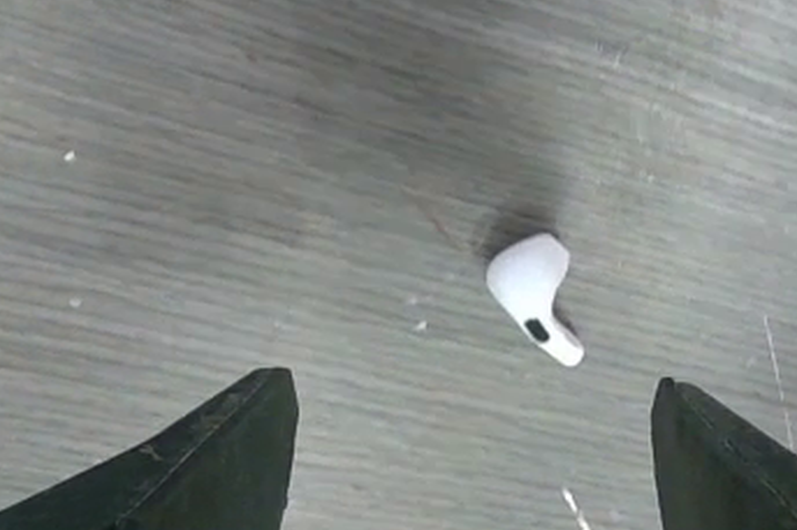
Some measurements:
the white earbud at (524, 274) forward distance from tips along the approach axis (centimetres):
3
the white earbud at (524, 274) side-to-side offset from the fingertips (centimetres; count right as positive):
1
